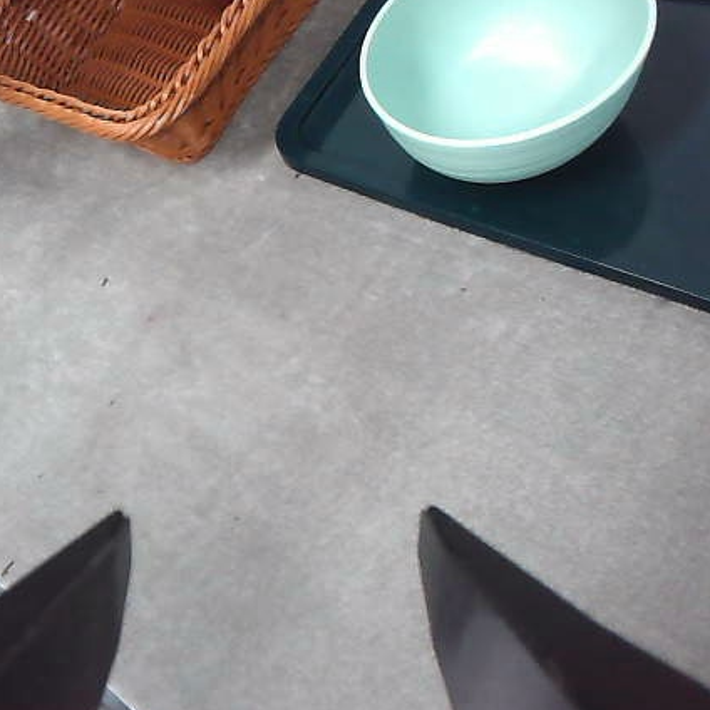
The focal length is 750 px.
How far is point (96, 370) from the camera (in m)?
0.395
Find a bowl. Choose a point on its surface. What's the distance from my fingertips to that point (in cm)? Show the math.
Where the fingertips would meet: pixel (277, 534), depth ~ 12.3 cm
Bowl: pixel (508, 57), depth ~ 37.2 cm
Ahead = object depth - fingertip depth = 37.2 - 12.3 = 24.9 cm
Right of the fingertips ~ 11.5 cm
Down from the fingertips ~ -17.5 cm
Distance = sqrt(ahead**2 + right**2 + down**2) = sqrt(24.9**2 + 11.5**2 + (-17.5)**2) = 32.5 cm
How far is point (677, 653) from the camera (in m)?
0.251
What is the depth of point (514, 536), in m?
0.286
